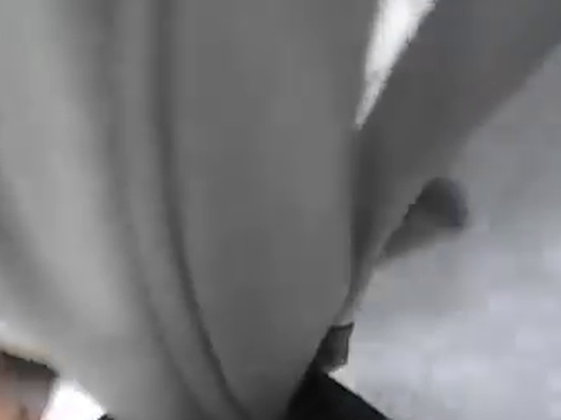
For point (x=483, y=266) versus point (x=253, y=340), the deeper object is point (x=483, y=266).
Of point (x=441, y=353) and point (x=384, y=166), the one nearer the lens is point (x=384, y=166).
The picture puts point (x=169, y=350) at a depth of 4 inches.
